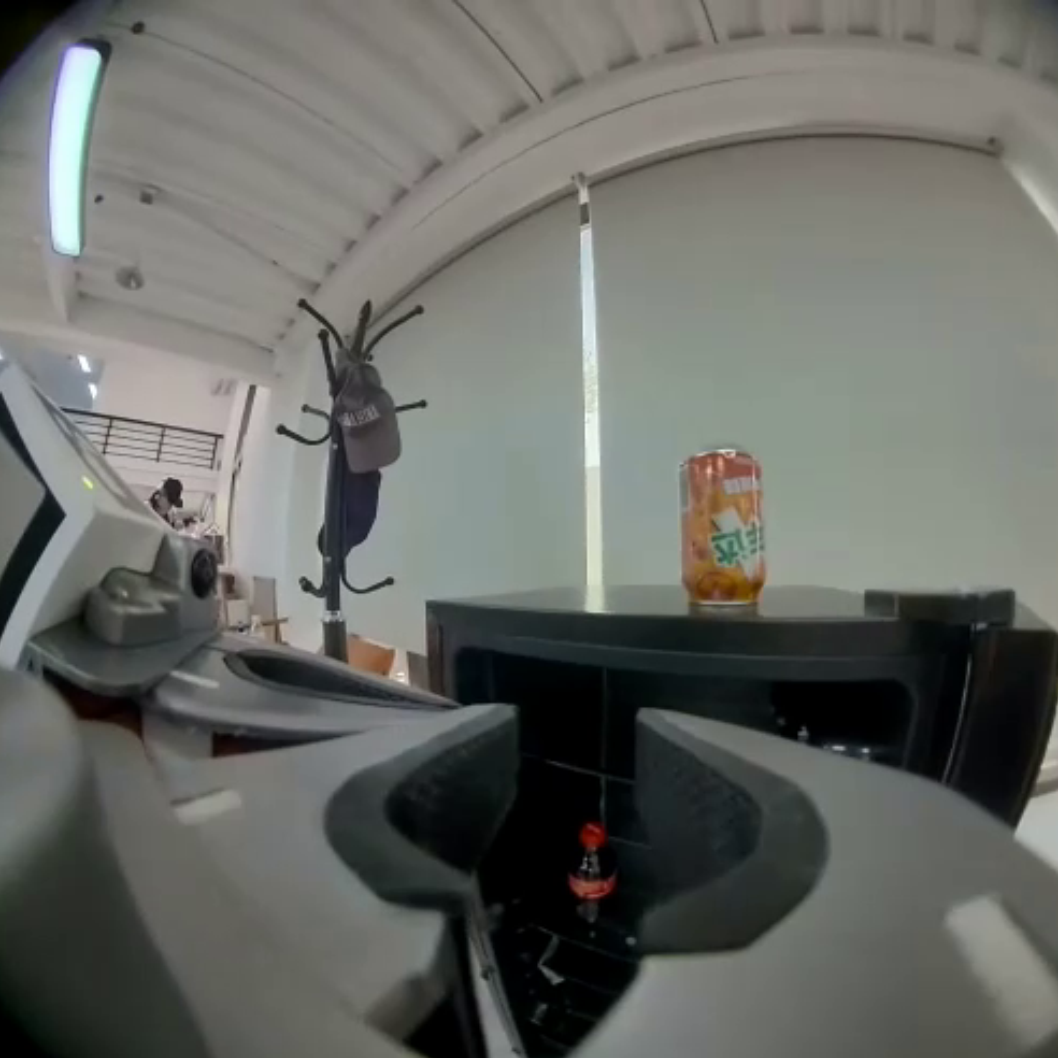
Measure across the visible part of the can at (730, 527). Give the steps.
Actual size ≈ 5.8 cm
Opposite edges: (682, 527), (764, 527)
Size in the image = 764 - 682 = 82 px
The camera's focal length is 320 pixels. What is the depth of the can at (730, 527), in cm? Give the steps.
Distance = focal length * actual size / size in the image = 320 * 5.8 / 82 = 22.6 cm
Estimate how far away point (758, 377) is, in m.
0.636
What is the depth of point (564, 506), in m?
0.856
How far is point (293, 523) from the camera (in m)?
1.616
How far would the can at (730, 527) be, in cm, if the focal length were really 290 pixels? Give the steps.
Distance = focal length * actual size / size in the image = 290 * 5.8 / 82 = 20.5 cm
